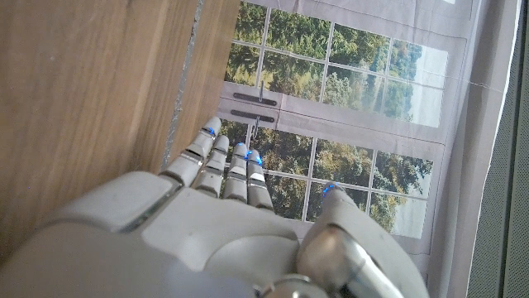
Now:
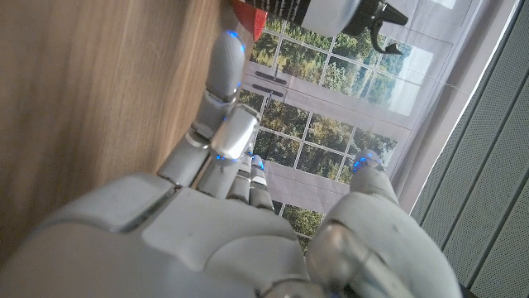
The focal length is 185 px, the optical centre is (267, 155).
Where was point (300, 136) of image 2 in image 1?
[305, 173]
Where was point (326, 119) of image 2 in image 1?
[337, 145]
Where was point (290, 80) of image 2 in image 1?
[281, 100]
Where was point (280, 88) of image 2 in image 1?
[269, 110]
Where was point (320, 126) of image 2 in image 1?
[329, 155]
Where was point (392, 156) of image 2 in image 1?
[430, 183]
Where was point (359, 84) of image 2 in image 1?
[370, 95]
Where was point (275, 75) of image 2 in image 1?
[261, 95]
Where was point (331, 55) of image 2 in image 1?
[329, 65]
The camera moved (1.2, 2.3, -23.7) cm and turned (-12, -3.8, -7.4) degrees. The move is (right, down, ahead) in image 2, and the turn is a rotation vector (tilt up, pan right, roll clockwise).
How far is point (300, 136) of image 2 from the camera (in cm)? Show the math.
Same point in image 1: (305, 173)
Lens distortion: small
Corrected for the turn = (305, 173) rotated by (12, 3.8, 7.4) degrees = (318, 140)
Shift in x = 318 − 300 = 18 px
Pixels from centre = 318 − 267 = 51 px
Depth = (focal length × move right − pixels from centre × move ahead) ÷ shift = (185 × 1.2 − 51 × (-23.7)) ÷ 18 = (222 − (-1208.7)) ÷ 18 = 1430.7 ÷ 18 = 79.5 cm
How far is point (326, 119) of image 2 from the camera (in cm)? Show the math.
Same point in image 1: (337, 145)
Lens distortion: small
Corrected for the turn = (337, 145) rotated by (12, 3.8, 7.4) degrees = (357, 115)
Shift in x = 357 − 326 = 31 px
Pixels from centre = 357 − 267 = 90 px
Depth = (focal length × move right − pixels from centre × move ahead) ÷ shift = (185 × 1.2 − 90 × (-23.7)) ÷ 31 = (222 − (-2133)) ÷ 31 = 2355 ÷ 31 = 76.0 cm
